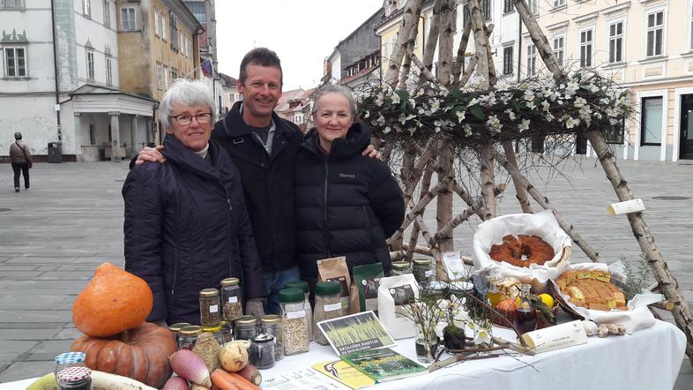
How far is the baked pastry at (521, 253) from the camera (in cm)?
294.3
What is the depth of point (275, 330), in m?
2.107
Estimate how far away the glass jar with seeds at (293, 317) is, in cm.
215.8
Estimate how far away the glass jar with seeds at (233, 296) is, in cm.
211.3
